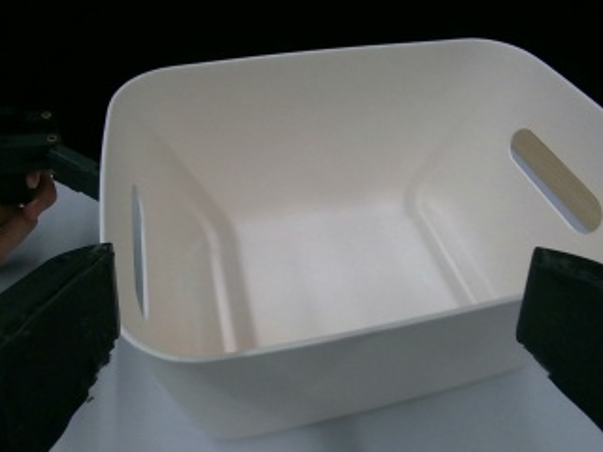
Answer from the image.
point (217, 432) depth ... 21.8cm
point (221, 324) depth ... 29.2cm
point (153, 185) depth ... 25.4cm
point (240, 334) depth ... 29.0cm
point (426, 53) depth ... 28.2cm
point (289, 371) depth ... 15.2cm
